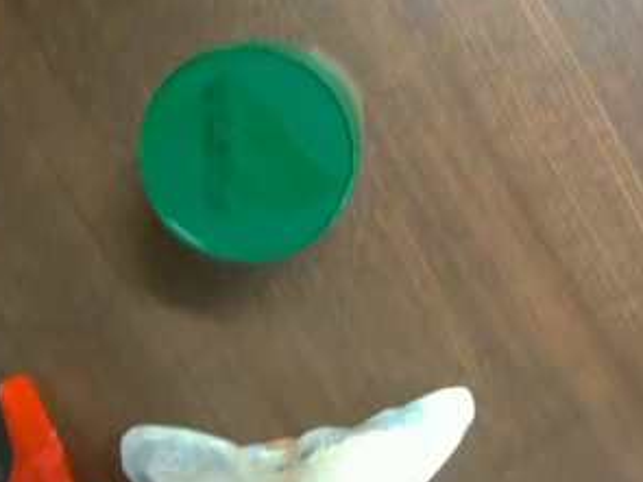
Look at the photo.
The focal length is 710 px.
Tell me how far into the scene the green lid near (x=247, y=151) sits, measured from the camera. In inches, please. Roughly 8.3 in
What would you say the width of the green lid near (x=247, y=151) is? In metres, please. Roughly 0.067 m
